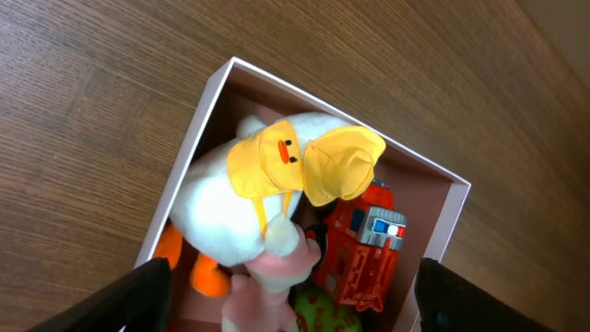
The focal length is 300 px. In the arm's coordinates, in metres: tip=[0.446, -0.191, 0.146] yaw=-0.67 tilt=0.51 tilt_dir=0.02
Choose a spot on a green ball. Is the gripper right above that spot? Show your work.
Green ball: pixel (323, 316)
Going straight down, the gripper lands at: (235, 205)
Offset right in the image: about 0.067 m
Offset up in the image: about -0.096 m
Image right, in the arm's axes = (cos(yaw), sin(yaw)) = (cos(-0.67), sin(-0.67)) = (0.784, -0.621)
Image up, in the arm's axes = (-sin(yaw), cos(yaw)) = (0.621, 0.784)
Move = offset right * image right + offset up * image up = 0.067 * (0.784, -0.621) + (-0.096) * (0.621, 0.784) = (-0.007, -0.117) m
New position = tip + move = (0.446, -0.191) + (-0.007, -0.117) = (0.439, -0.308) m
Distance to move = sqrt((-0.007)^2 + (-0.117)^2) = 0.117 m
Lined up (within 0.02 m)? 0.117 >= 0.02, so no
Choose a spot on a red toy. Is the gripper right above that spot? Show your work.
Red toy: pixel (361, 240)
Going straight down, the gripper lands at: (235, 205)
Offset right in the image: about 0.091 m
Offset up in the image: about -0.035 m
Image right, in the arm's axes = (cos(yaw), sin(yaw)) = (cos(-0.67), sin(-0.67)) = (0.784, -0.621)
Image up, in the arm's axes = (-sin(yaw), cos(yaw)) = (0.621, 0.784)
Move = offset right * image right + offset up * image up = 0.091 * (0.784, -0.621) + (-0.035) * (0.621, 0.784) = (0.050, -0.084) m
New position = tip + move = (0.446, -0.191) + (0.050, -0.084) = (0.496, -0.275) m
Distance to move = sqrt(0.050^2 + (-0.084)^2) = 0.098 m
Lined up (within 0.02 m)? 0.098 >= 0.02, so no
